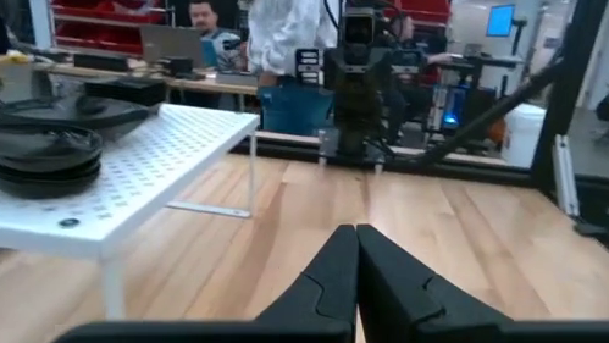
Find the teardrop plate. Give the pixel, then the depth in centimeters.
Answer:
(18, 154), 22.9 centimeters

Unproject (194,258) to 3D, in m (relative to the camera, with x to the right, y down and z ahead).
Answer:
(-0.122, 0.097, 0.446)

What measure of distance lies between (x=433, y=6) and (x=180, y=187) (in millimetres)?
3531

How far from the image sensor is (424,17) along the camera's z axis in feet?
10.903

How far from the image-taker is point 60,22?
126.86 inches

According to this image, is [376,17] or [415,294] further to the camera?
[376,17]

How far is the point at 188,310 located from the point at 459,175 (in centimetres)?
59.2

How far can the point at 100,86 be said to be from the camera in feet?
1.324

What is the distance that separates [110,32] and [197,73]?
59.55 inches

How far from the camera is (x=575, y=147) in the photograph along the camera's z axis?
2.340ft

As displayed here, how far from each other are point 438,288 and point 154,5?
147.84 inches

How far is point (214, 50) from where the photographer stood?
2614 mm

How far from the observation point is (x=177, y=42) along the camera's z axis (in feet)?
7.979

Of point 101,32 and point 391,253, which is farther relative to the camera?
point 101,32

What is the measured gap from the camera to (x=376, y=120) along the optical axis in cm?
75.7

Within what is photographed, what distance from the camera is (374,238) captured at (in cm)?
9.4

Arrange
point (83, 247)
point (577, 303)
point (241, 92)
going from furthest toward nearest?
point (241, 92) → point (577, 303) → point (83, 247)

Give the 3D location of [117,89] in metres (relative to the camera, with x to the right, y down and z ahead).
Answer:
(-0.185, -0.081, 0.402)
